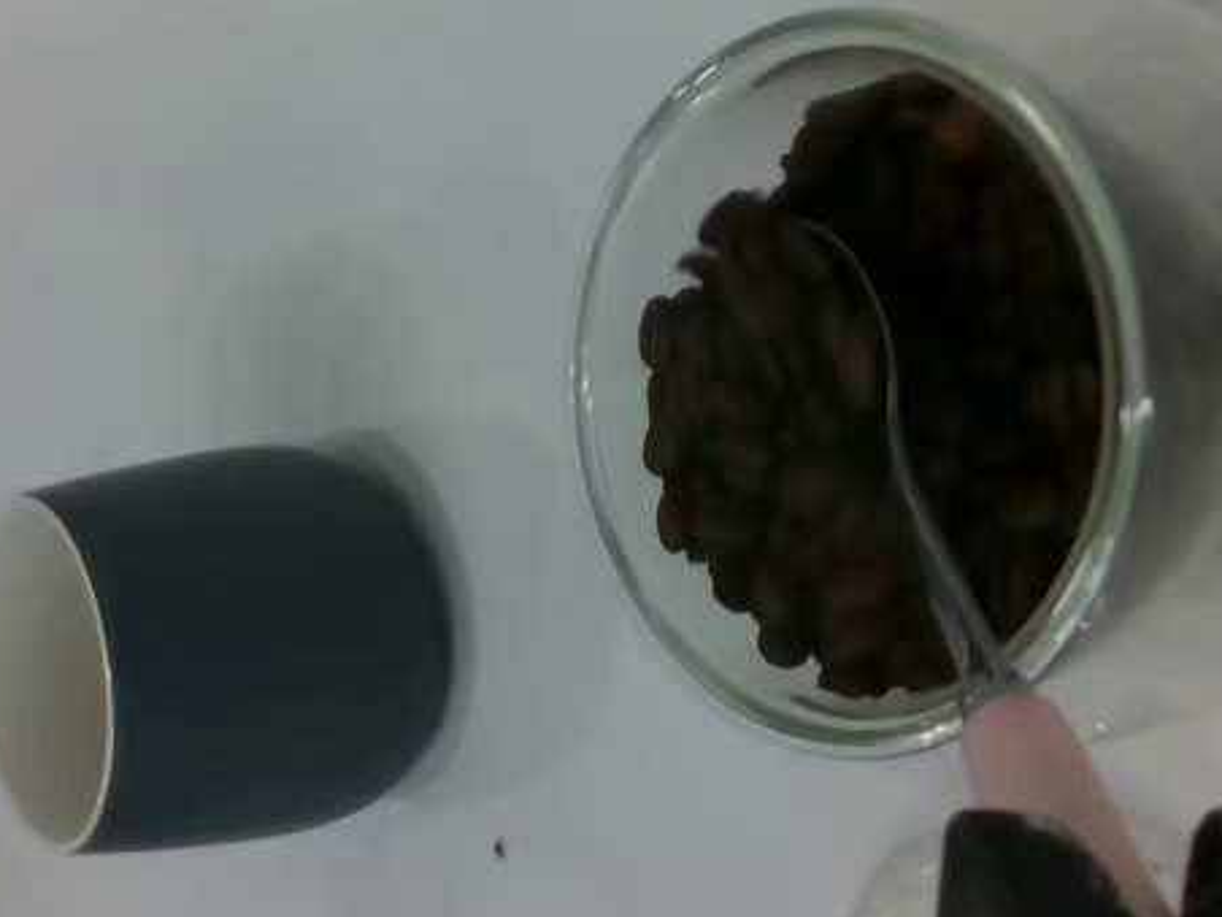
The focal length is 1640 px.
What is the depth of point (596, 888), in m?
0.36
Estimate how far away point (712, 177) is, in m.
0.22
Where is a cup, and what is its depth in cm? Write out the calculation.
Location: (212, 631)
Edge pixels: (179, 458), (239, 837)
Size in pixels = sqrt((239 - 179)^2 + (837 - 458)^2) = 384 px
Physical size: about 8.7 cm
Depth = focal length * physical size / size in pixels = 1640 * 8.7 / 384 = 37.2 cm
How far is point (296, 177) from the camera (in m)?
0.43
